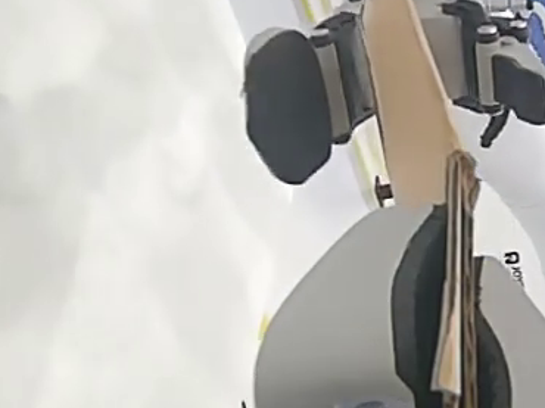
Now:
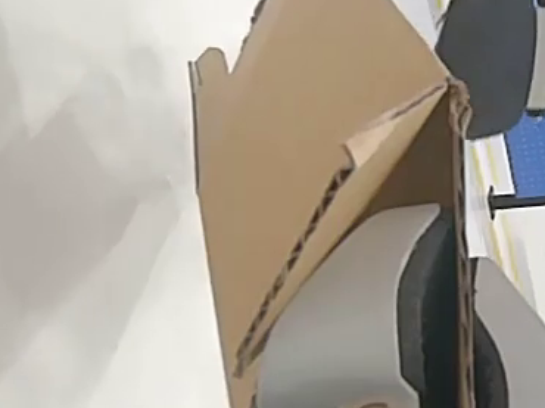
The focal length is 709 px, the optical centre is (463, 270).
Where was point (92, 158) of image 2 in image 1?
out of view
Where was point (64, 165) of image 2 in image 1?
out of view
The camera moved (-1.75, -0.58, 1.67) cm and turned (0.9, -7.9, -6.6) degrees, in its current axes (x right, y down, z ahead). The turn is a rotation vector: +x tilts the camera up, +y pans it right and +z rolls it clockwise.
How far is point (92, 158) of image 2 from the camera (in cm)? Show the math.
In image 1: out of view, so can't triangulate
Depth by eye: about 26.6 cm
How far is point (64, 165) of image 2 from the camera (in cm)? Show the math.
In image 1: out of view, so can't triangulate
Depth by eye: about 25.3 cm
